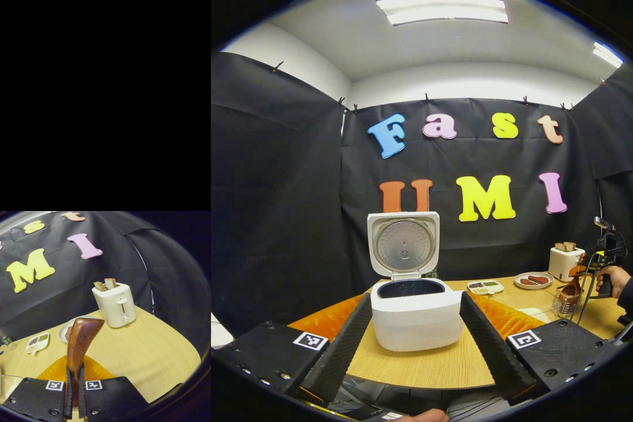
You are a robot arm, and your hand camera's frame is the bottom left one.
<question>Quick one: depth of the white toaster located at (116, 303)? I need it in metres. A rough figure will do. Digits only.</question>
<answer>0.34</answer>
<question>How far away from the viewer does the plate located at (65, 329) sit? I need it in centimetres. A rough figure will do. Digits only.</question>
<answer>47</answer>
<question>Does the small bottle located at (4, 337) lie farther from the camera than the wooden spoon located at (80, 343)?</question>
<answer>yep</answer>
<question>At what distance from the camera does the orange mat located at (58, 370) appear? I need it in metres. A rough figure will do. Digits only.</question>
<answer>0.08</answer>
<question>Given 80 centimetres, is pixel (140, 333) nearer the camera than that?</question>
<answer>yep</answer>
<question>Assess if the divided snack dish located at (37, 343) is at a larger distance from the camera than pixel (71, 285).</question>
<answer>nope</answer>
